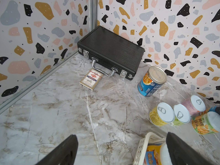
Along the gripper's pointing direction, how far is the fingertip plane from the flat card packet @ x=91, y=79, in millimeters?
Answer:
297 mm
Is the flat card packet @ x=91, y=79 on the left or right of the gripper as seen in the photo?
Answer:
left
